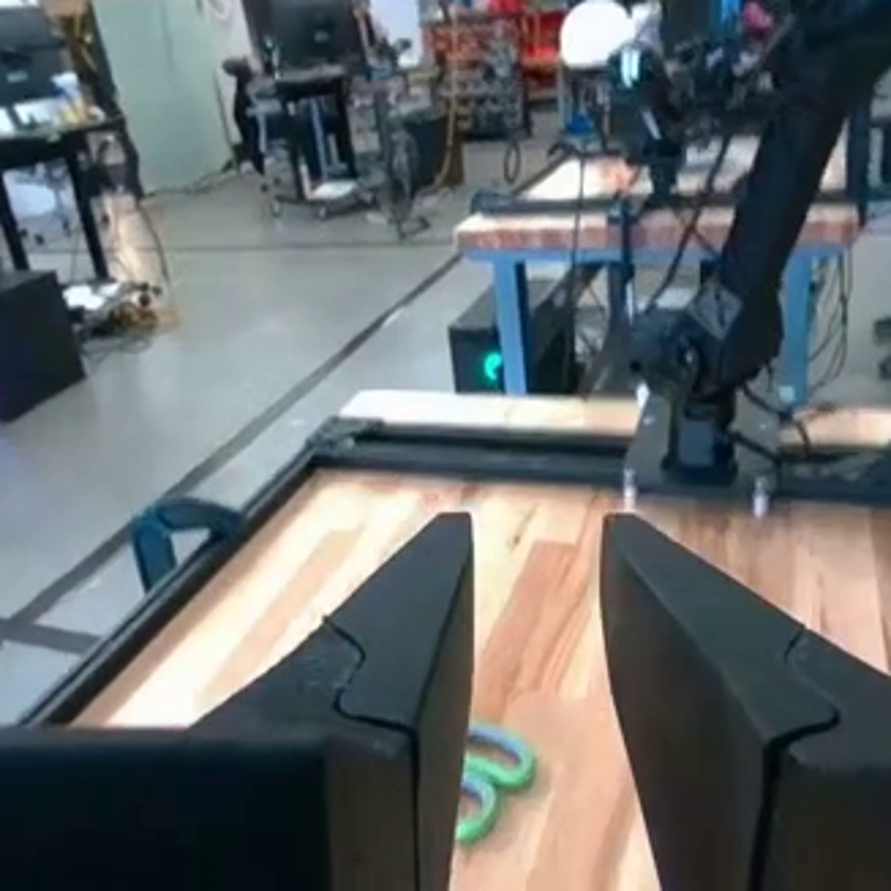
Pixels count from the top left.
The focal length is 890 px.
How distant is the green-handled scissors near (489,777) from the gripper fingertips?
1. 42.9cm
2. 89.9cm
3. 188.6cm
1. 42.9cm
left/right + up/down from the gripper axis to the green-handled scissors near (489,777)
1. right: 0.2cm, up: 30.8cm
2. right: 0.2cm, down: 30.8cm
2. right: 0.2cm, down: 30.8cm
